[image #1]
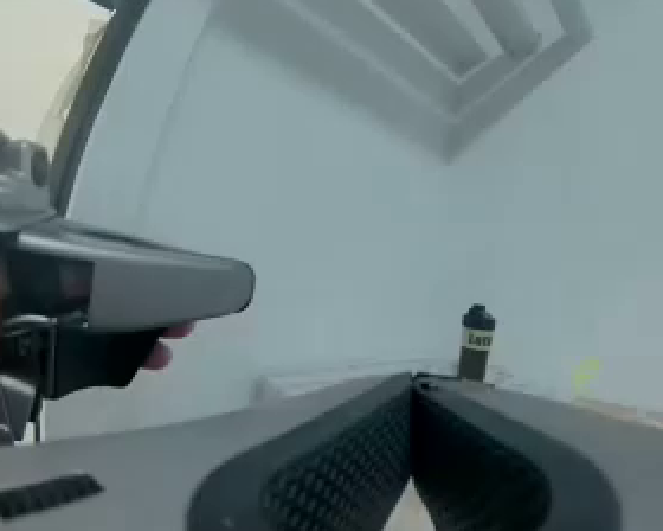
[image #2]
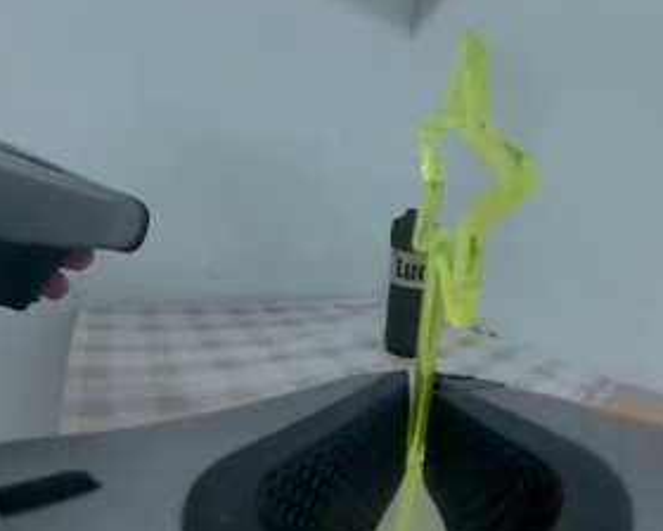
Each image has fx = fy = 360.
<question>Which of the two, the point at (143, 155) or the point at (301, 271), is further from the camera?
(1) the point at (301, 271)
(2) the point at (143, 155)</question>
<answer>1</answer>
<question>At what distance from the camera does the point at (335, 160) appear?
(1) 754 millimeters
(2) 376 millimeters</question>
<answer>1</answer>
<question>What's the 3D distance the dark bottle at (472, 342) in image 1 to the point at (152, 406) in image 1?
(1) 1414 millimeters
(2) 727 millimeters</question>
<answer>2</answer>
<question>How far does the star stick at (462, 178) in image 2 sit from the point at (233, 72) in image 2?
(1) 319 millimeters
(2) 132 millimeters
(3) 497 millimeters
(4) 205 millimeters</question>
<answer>3</answer>
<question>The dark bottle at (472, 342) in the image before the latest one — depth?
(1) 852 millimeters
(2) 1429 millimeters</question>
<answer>1</answer>
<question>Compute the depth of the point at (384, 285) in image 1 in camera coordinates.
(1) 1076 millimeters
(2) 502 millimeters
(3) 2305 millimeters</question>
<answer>1</answer>
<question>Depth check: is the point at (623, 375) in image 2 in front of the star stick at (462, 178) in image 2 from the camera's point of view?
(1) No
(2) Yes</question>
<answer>2</answer>
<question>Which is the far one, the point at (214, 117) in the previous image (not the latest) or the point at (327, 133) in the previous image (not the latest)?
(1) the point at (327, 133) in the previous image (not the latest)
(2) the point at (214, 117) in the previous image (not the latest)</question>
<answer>1</answer>
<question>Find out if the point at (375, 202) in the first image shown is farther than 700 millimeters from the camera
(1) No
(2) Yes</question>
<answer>2</answer>
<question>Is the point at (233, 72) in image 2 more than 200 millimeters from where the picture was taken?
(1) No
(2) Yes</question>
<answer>2</answer>
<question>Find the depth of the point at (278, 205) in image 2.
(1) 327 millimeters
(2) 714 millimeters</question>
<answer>2</answer>
